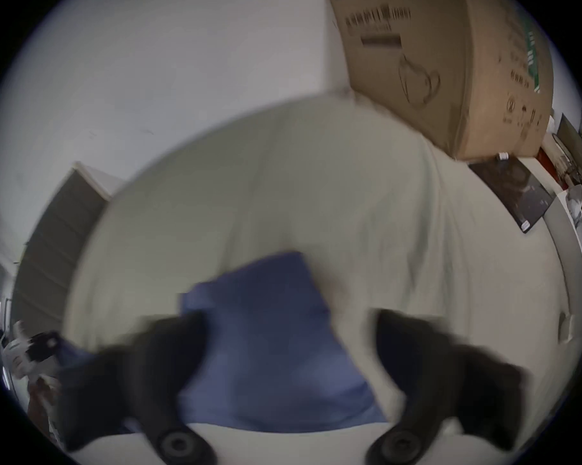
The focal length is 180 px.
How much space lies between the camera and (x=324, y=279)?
0.18 m

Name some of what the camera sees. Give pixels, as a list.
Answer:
- shirt (267,335)

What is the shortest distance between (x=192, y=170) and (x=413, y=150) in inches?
20.66

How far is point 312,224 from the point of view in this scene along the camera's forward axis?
219mm

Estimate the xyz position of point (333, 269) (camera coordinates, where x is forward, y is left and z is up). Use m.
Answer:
(0.180, -0.044, -0.038)

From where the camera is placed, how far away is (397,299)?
0.14 meters

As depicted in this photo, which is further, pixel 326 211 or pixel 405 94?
pixel 405 94

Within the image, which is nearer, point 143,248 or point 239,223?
point 239,223

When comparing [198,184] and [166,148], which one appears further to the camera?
[166,148]

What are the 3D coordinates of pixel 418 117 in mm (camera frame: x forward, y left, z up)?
(281, -281, 252)

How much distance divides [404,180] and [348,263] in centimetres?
15.6

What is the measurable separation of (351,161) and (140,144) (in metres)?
0.97

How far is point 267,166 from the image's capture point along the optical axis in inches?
12.88

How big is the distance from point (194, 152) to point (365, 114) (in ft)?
1.80

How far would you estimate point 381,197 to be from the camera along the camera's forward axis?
21.7cm

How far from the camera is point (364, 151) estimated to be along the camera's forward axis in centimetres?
28.3

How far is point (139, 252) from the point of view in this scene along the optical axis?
0.30 metres

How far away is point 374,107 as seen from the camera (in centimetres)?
39.9
